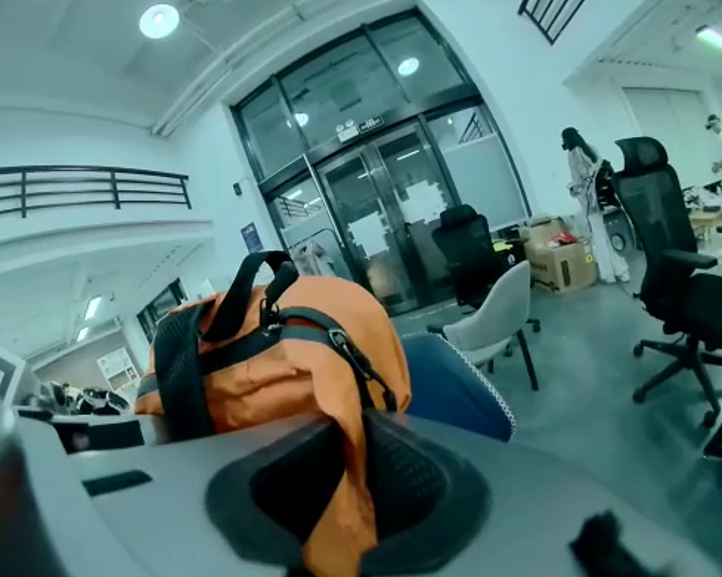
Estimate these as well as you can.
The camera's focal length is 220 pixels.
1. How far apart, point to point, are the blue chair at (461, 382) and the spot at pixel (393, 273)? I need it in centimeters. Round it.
Around 280 centimeters
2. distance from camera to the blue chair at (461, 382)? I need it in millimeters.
Around 391 millimeters
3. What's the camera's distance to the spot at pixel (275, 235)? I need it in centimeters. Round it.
Around 336 centimeters
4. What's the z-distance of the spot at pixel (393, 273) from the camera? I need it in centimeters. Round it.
Around 315 centimeters
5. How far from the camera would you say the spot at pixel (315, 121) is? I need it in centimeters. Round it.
Around 301 centimeters
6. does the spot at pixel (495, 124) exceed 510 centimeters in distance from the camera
No
